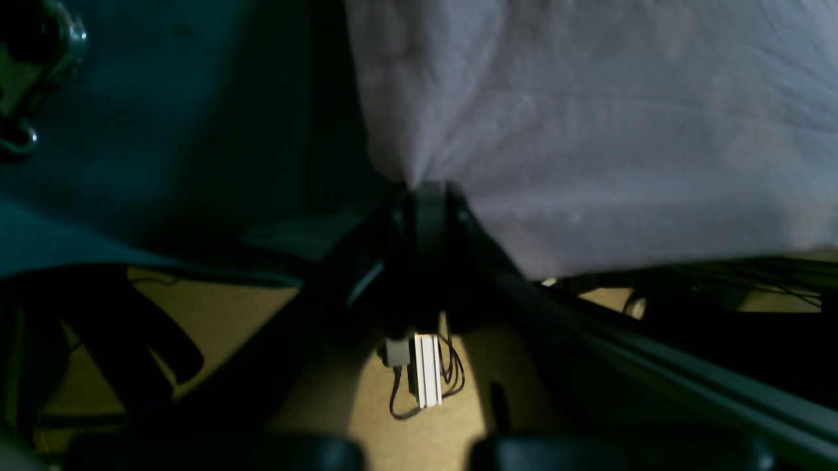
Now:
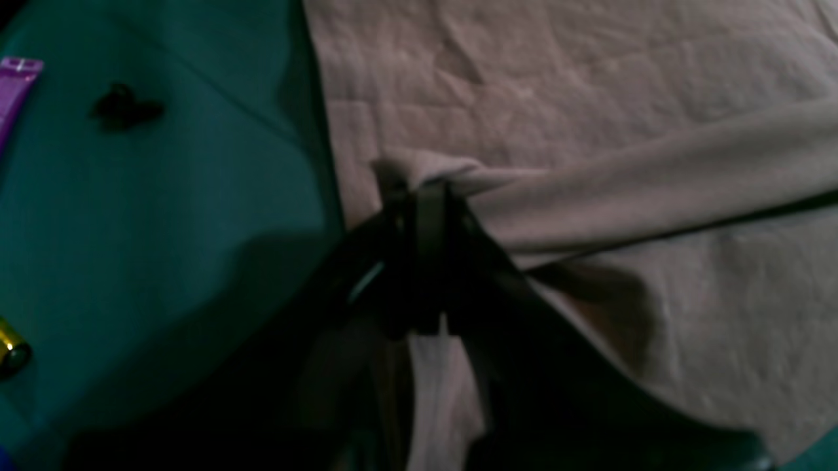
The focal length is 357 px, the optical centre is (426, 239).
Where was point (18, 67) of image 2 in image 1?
out of view
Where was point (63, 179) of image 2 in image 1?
out of view
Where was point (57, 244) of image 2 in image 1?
out of view
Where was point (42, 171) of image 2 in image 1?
out of view
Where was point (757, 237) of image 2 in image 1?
out of view
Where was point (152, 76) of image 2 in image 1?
out of view
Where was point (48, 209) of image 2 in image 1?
out of view
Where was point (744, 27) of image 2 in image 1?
out of view
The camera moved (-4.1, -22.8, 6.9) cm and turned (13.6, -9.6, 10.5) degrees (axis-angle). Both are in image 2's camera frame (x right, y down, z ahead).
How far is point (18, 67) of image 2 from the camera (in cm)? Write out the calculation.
Match in image 1: out of view, so can't triangulate
Depth ≈ 13.7 cm
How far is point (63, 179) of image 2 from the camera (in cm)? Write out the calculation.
Match in image 1: out of view, so can't triangulate
Depth ≈ 13.8 cm
